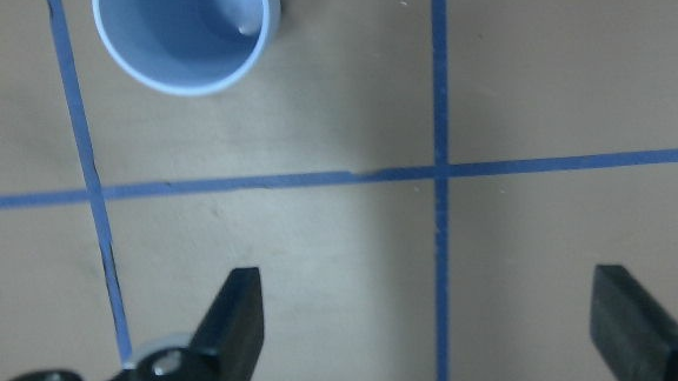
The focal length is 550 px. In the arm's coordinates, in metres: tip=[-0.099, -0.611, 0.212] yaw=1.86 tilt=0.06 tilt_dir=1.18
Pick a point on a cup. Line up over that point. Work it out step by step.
Cup: at (186, 4)
Going straight down, the gripper lands at: (394, 122)
Offset right in the image ≈ -0.126 m
Offset up in the image ≈ 0.079 m
Image right, in the arm's axes = (cos(yaw), sin(yaw)) = (cos(1.86), sin(1.86)) = (-0.285, 0.958)
Image up, in the arm's axes = (-sin(yaw), cos(yaw)) = (-0.958, -0.285)
Move = offset right × image right + offset up × image up = -0.126 × (-0.285, 0.958) + 0.079 × (-0.958, -0.285) = (-0.040, -0.143) m
New position = tip + move = (-0.099, -0.611) + (-0.040, -0.143) = (-0.139, -0.754) m
Length of the move = √((-0.040)² + (-0.143)²) = 0.148 m
Lined up to begin with (within 0.02 m)? 0.148 ≥ 0.02, so no
